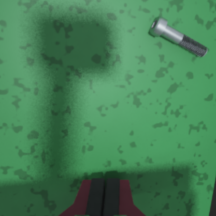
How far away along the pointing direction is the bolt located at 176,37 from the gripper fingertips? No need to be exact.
2 centimetres.
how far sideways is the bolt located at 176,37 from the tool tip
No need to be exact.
Right 3 centimetres.
